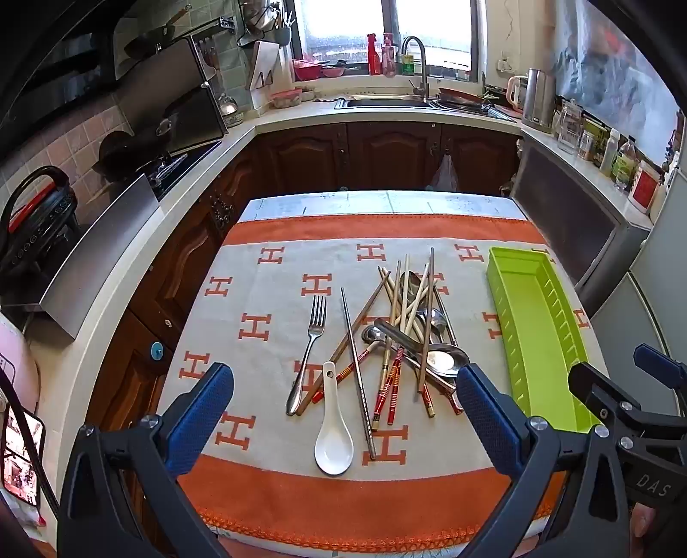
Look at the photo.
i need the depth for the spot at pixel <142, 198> The spot at pixel <142, 198> appears at a camera distance of 16.1 in.
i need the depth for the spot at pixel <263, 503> The spot at pixel <263, 503> appears at a camera distance of 8.2 in.
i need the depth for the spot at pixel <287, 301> The spot at pixel <287, 301> appears at a camera distance of 15.3 in.
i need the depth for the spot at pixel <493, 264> The spot at pixel <493, 264> appears at a camera distance of 13.8 in.
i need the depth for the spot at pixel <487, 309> The spot at pixel <487, 309> appears at a camera distance of 13.7 in.
